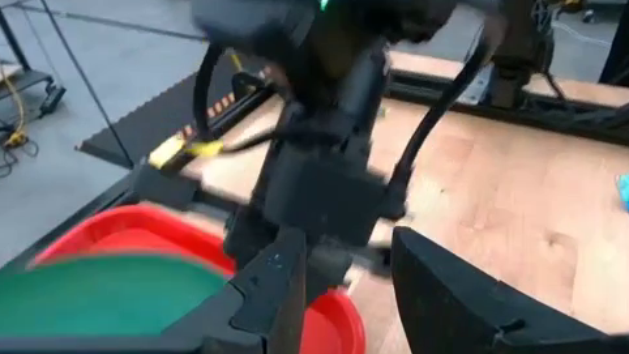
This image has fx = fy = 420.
Q: Estimate the true distance between the spot at pixel 136,39 and the spot at pixel 77,187. In feet, please.
A: roughly 5.9 feet
Q: Estimate the true distance between the spot at pixel 155,114 and the spot at pixel 161,3. In feet, please.
A: roughly 7.1 feet
Q: Estimate the true distance between the spot at pixel 54,92 and the spot at pixel 218,29. In feet, please.
A: roughly 9.5 feet
Q: Determine whether the spot at pixel 155,114 is positioned at a distance of less than 10 feet from the camera. (yes/no)
A: Yes.
